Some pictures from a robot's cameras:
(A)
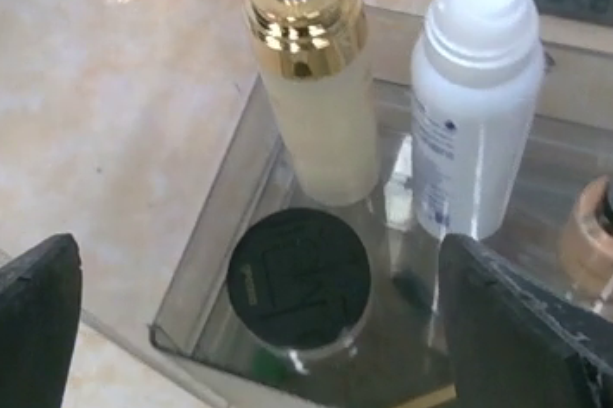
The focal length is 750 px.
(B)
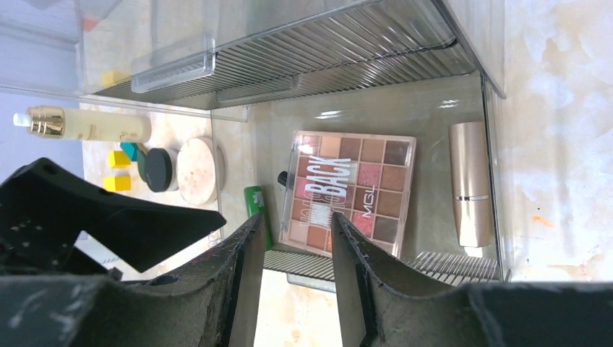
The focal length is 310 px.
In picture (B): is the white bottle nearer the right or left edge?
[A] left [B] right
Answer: [A] left
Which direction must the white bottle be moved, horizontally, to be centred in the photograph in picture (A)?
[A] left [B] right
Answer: [A] left
